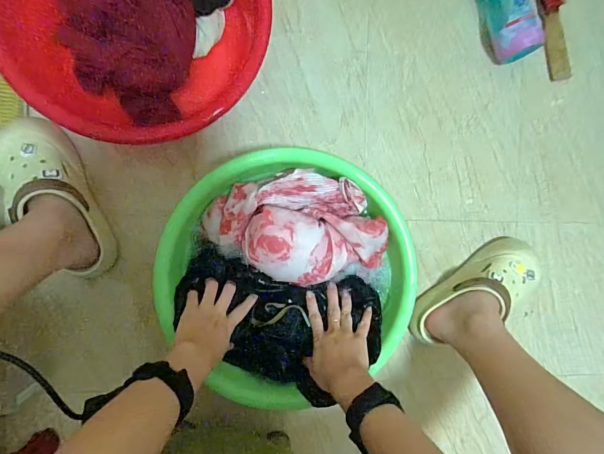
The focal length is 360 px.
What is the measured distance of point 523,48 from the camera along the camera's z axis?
602 mm

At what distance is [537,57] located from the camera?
0.655 metres

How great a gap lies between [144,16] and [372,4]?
14.90 inches

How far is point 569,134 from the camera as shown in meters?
0.696

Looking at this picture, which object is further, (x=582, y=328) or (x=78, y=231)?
(x=582, y=328)

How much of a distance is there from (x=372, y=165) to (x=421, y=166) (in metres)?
0.092

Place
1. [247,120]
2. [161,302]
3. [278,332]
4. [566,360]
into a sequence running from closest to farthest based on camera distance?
[161,302] → [278,332] → [247,120] → [566,360]

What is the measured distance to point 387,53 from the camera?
64.0cm

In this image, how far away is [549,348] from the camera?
68.4 centimetres

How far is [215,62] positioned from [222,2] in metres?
0.087

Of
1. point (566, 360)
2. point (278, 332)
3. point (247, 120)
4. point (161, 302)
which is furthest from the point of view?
point (566, 360)

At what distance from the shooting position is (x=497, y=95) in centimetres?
66.4

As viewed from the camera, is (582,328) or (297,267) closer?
(297,267)

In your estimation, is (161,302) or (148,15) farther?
(148,15)

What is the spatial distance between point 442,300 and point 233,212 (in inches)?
15.05

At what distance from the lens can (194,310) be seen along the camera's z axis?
500mm

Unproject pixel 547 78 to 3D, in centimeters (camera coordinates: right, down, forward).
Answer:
(45.0, -27.2, 66.4)

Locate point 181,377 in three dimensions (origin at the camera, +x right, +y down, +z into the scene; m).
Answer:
(-0.119, 0.148, 0.358)

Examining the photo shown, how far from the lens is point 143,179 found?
2.005 ft

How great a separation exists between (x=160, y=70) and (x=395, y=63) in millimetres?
400

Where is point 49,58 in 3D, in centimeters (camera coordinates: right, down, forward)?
(-34.6, -23.1, 49.7)

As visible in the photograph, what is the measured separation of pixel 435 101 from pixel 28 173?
0.665 meters

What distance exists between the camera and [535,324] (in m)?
0.680
